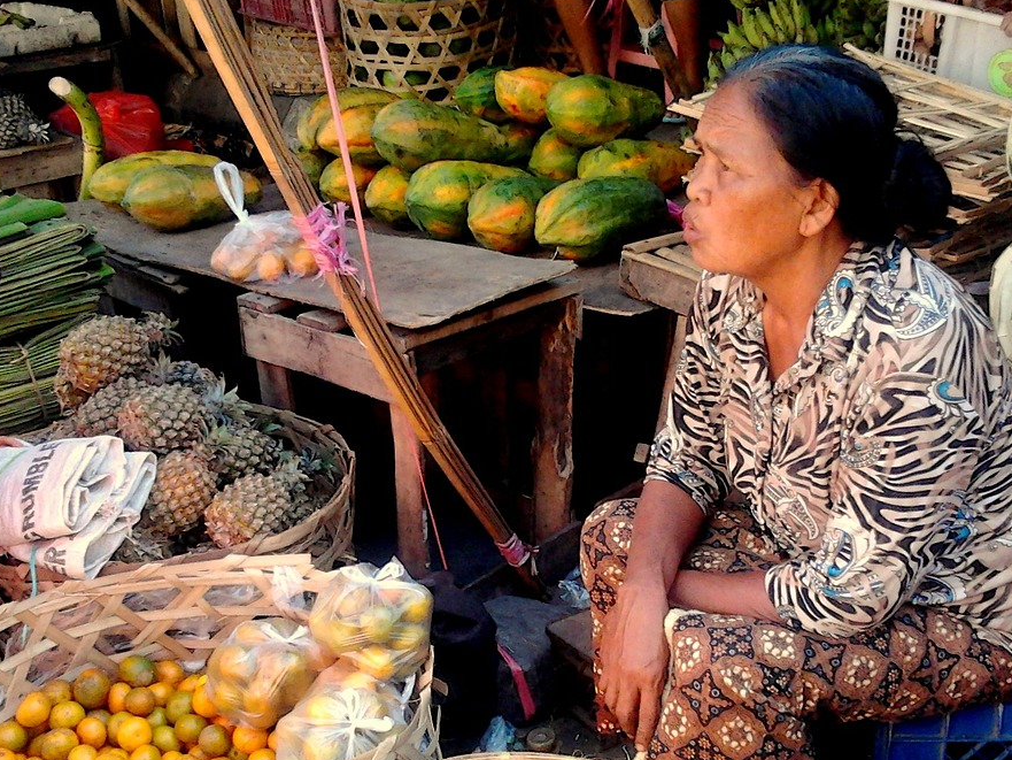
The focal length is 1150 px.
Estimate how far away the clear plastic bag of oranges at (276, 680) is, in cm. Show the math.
Opposite edges: (305, 625), (224, 717)
Actual span ≈ 24.4 cm
Apparent span = √((305 − 224)² + (717 − 625)²) = 123 px
Depth = focal length × actual span ÷ apparent span = 1150 × 24.4 ÷ 123 = 228.1 cm
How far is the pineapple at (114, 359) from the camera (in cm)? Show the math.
Opposite edges: (54, 388), (176, 323)
Actual span ≈ 37.8 cm
Apparent span = √((176 − 54)² + (388 − 323)²) = 138 px
Depth = focal length × actual span ÷ apparent span = 1150 × 37.8 ÷ 138 = 315.0 cm
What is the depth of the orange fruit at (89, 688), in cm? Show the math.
Opposite edges: (92, 667), (92, 709)
Actual span ≈ 8.9 cm
Apparent span = 709 − 667 = 42 px
Depth = focal length × actual span ÷ apparent span = 1150 × 8.9 ÷ 42 = 243.7 cm
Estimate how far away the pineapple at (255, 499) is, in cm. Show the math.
Opposite edges: (204, 519), (306, 487)
Actual span ≈ 25.9 cm
Apparent span = √((306 − 204)² + (519 − 487)²) = 107 px
Depth = focal length × actual span ÷ apparent span = 1150 × 25.9 ÷ 107 = 278.4 cm
